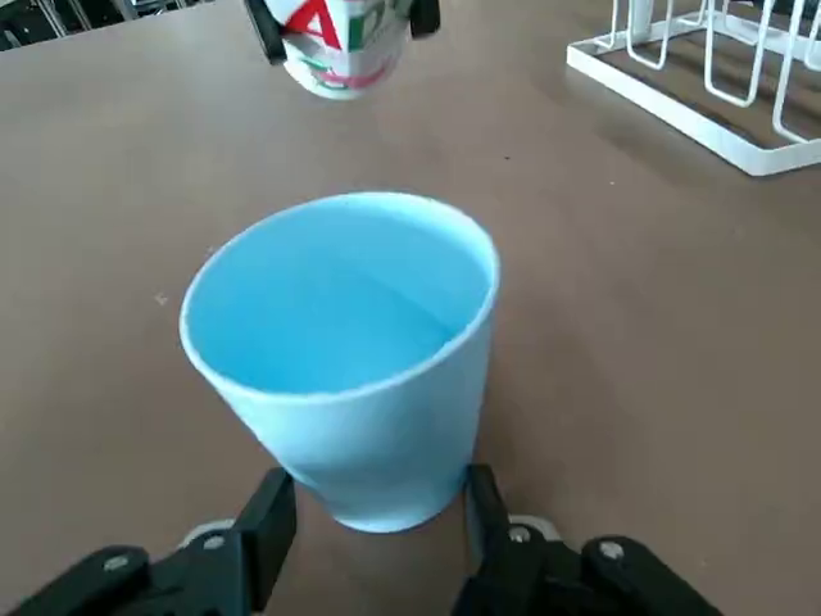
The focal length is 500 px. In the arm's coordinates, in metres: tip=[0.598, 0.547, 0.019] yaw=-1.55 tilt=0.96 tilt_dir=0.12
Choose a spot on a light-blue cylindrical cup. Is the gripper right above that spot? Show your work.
Light-blue cylindrical cup: at (338, 321)
Spot straight below the gripper: (392, 502)
Gap right in the picture ≈ -0.007 m
Gap up in the picture ≈ 0.030 m
Picture right, in the arm's axes = (cos(yaw), sin(yaw)) = (cos(-1.55), sin(-1.55)) = (0.021, -1.000)
Picture up, in the arm's axes = (-sin(yaw), cos(yaw)) = (1.000, 0.021)
Move = gap right * picture right + gap up * picture up = -0.007 * (0.021, -1.000) + 0.030 * (1.000, 0.021) = (0.030, 0.008) m
Target = tip + move = (0.598, 0.547) + (0.030, 0.008) = (0.628, 0.555) m
Distance to move = sqrt(0.030^2 + 0.008^2) = 0.031 m
Lined up (within 0.02 m)? 0.031 >= 0.02, so no
